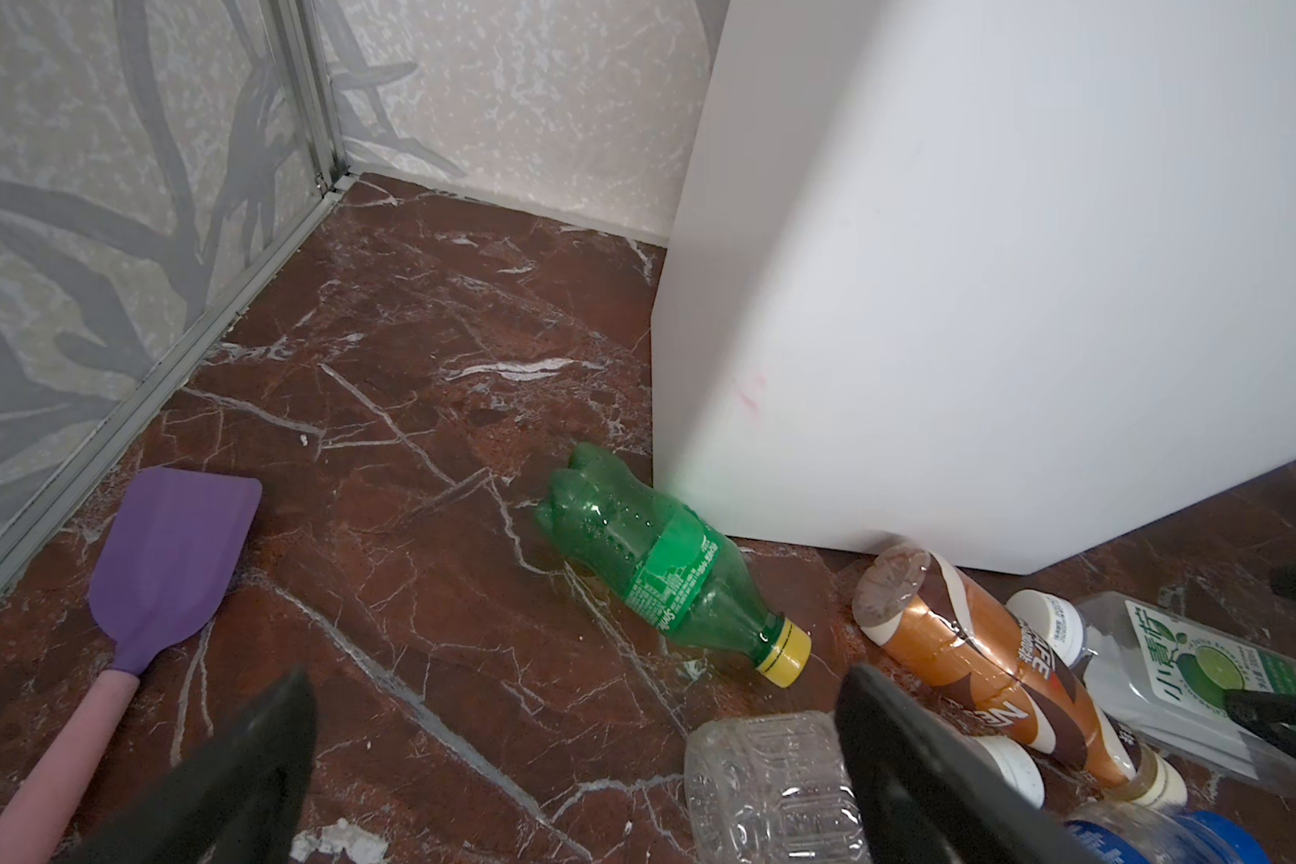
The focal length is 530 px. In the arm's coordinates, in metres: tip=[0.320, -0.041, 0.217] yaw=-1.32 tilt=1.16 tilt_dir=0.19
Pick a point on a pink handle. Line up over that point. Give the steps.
Pink handle: pixel (55, 803)
Going straight down, the gripper lands at: (512, 810)
Error right in the picture ≈ -0.192 m
Error up in the picture ≈ 0.002 m
Picture right, in the arm's axes = (cos(yaw), sin(yaw)) = (cos(-1.32), sin(-1.32)) = (0.248, -0.969)
Picture up, in the arm's axes = (-sin(yaw), cos(yaw)) = (0.969, 0.248)
Move = error right · picture right + error up · picture up = -0.192 · (0.248, -0.969) + 0.002 · (0.969, 0.248) = (-0.046, 0.187) m
Target = tip + move = (0.320, -0.041) + (-0.046, 0.187) = (0.274, 0.146) m
Distance to move = √((-0.046)² + 0.187²) = 0.193 m
Lined up to begin with (within 0.02 m)? 0.193 ≥ 0.02, so no
